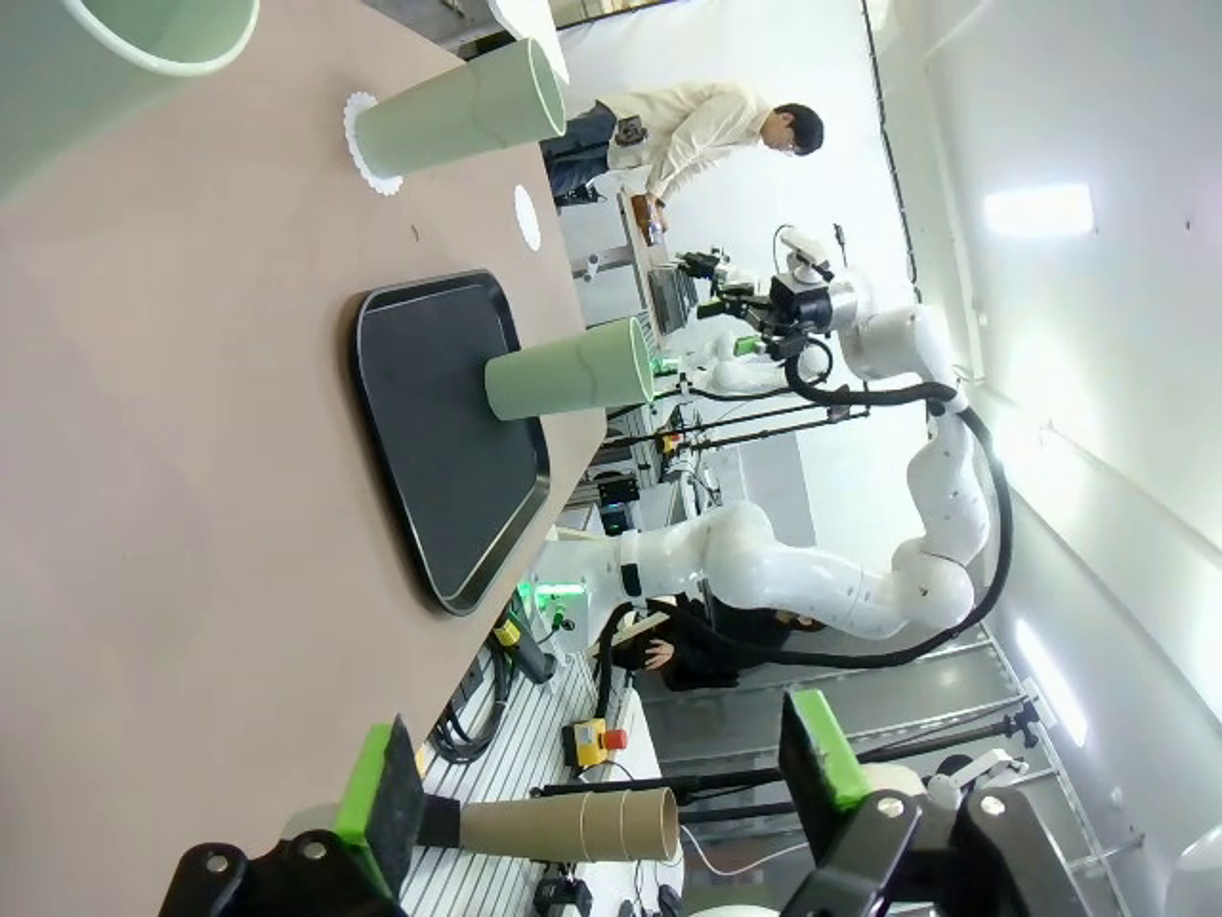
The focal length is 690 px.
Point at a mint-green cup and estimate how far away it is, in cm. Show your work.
Pixel: (596, 367)
Edge pixels: (562, 341), (574, 409)
Size in the image = √((574 - 562)² + (409 - 341)²) = 69 px
True size ≈ 6.7 cm
Depth = focal length · true size / size in the image = 690 · 6.7 / 69 = 67.0 cm
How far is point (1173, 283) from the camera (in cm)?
179.7
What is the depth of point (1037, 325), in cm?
293.4
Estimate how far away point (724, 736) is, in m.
3.84
